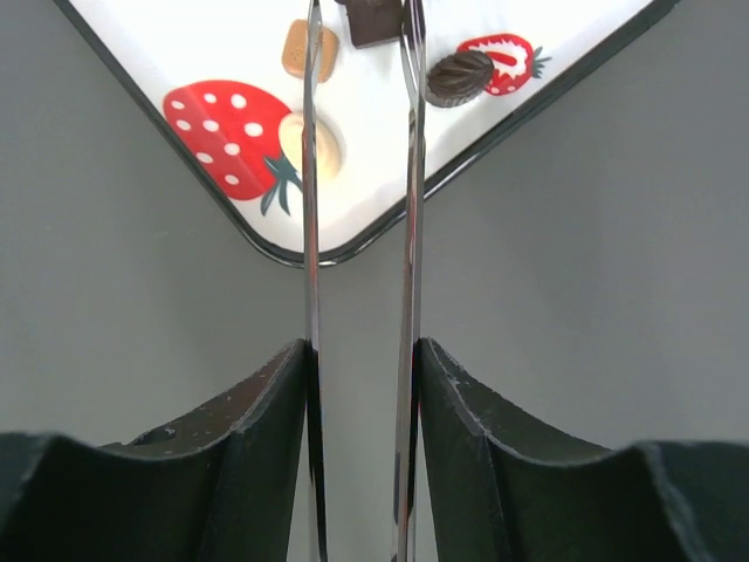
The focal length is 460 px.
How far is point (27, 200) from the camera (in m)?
0.265
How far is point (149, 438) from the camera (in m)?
0.072
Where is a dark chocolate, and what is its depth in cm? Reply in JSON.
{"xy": [461, 75], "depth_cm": 22.3}
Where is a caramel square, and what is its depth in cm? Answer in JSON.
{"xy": [295, 49], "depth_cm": 23.5}
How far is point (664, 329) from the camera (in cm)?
25.2
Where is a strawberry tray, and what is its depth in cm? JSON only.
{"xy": [196, 61], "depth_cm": 24.1}
